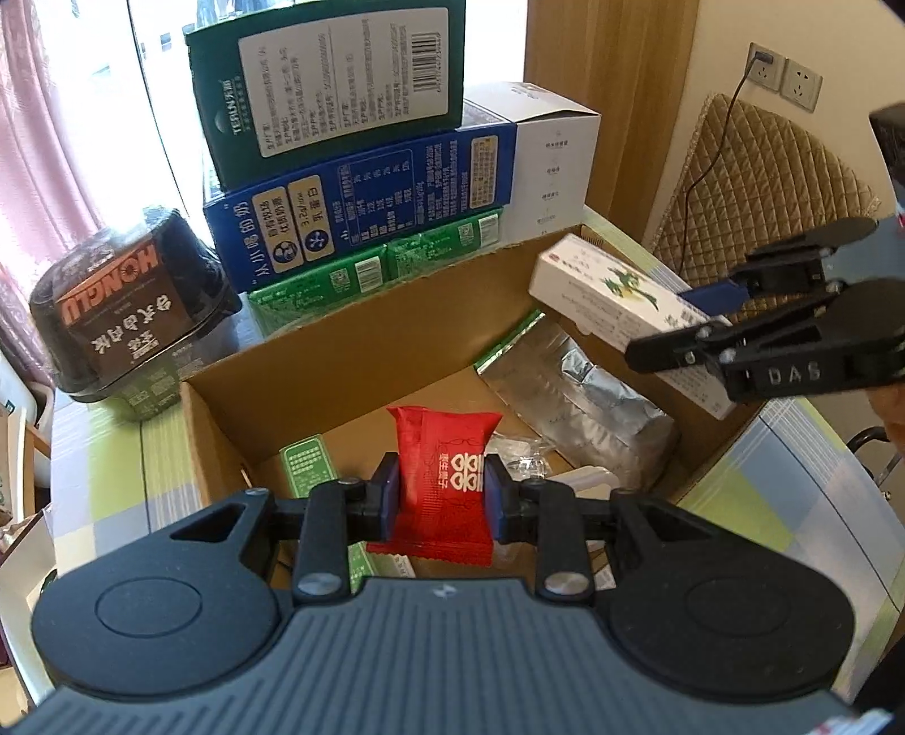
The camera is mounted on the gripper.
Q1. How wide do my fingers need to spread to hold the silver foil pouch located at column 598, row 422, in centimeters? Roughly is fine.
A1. I'd say 7 centimeters.

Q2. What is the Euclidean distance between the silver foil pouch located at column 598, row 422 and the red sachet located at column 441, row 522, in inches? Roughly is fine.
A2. Somewhere around 8 inches.

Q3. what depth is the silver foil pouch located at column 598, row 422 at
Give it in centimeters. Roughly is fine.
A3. The silver foil pouch located at column 598, row 422 sits about 31 centimeters away.

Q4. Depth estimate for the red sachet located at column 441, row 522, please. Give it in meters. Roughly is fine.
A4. Approximately 0.14 meters.

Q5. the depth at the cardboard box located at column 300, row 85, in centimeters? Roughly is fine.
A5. I'd estimate 23 centimeters.

